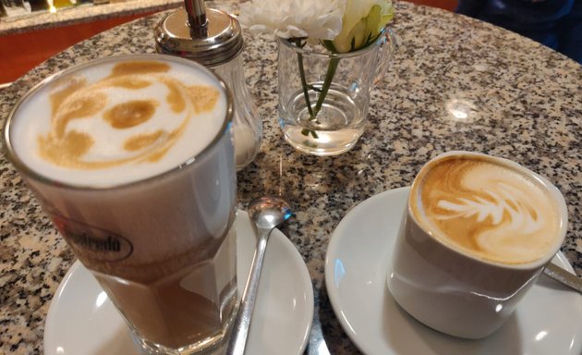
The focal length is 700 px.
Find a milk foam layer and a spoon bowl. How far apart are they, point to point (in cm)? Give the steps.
Milk foam layer: pixel (119, 121), depth: about 27.1 cm
Spoon bowl: pixel (269, 212), depth: about 38.0 cm
Offset across the image: about 6.8 cm
Depth offset = 38.0 - 27.1 = 10.9 cm
Straight-line distance = sqrt(offset across the image^2 + depth offset^2) = sqrt(6.8^2 + 10.9^2) = 12.8 cm
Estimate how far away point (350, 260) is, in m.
0.352
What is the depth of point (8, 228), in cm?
38.7
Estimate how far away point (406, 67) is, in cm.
52.1
